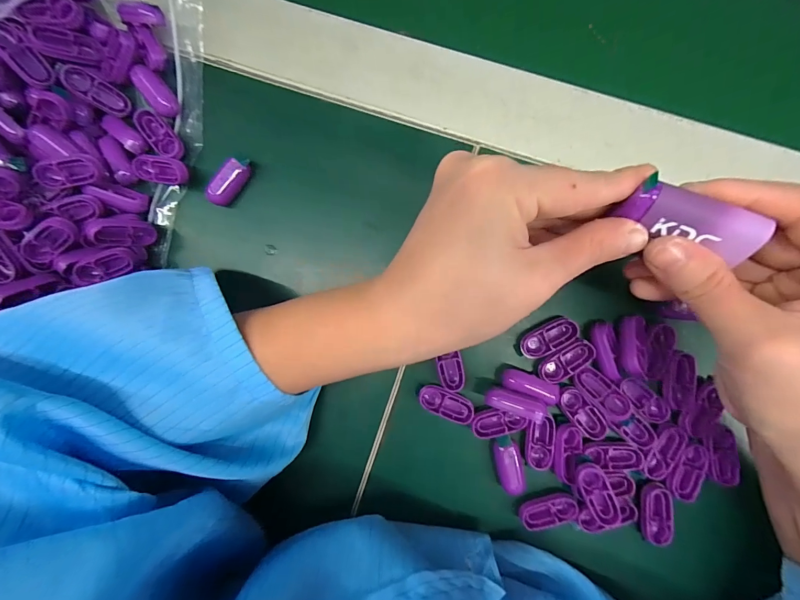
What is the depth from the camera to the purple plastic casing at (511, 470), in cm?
21.8
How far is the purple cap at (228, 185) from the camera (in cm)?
22.9
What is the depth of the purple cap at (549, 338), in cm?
21.8
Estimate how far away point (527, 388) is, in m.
0.21
